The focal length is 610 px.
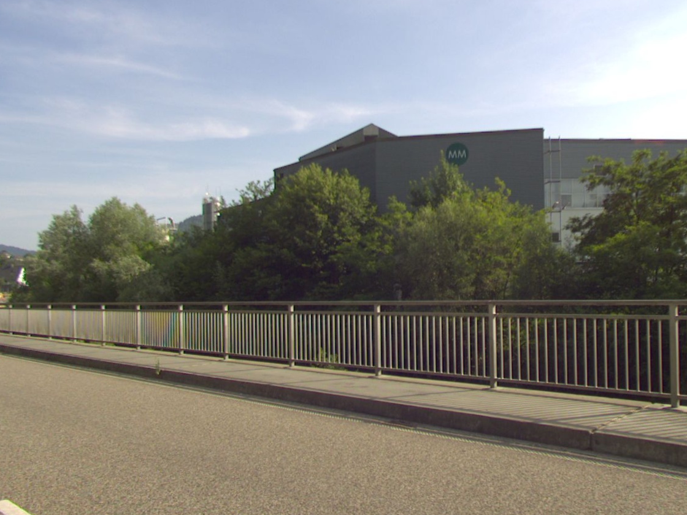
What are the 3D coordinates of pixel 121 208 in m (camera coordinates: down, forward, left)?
(-5.55, 75.65, 25.98)

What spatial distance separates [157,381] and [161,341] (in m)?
3.55

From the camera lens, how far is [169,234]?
77784 millimetres

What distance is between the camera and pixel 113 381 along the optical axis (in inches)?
469

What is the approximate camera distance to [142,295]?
2039 inches

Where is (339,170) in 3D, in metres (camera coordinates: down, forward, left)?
(-8.13, 59.60, 0.23)

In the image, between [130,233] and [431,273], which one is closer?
[431,273]

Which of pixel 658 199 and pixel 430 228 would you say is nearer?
pixel 658 199

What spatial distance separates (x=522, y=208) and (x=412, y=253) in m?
10.6

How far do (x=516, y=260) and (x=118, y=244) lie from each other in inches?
2035

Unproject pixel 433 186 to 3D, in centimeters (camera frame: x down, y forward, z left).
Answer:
(-518, 4584, -686)

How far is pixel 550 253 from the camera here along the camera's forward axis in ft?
100

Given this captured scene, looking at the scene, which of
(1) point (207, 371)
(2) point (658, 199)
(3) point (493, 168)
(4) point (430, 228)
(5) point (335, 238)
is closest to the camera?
(1) point (207, 371)

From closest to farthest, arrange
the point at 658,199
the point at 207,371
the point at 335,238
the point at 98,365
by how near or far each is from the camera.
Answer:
the point at 207,371
the point at 98,365
the point at 658,199
the point at 335,238

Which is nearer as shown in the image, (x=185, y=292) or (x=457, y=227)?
(x=457, y=227)

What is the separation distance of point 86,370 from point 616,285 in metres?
23.0

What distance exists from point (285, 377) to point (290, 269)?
144 ft

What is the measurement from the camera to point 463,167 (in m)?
53.4

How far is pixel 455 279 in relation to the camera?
35.3 m

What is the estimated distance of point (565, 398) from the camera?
3205cm

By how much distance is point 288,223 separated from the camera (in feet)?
166

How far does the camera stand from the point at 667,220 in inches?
1274

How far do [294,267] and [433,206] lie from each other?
1158cm
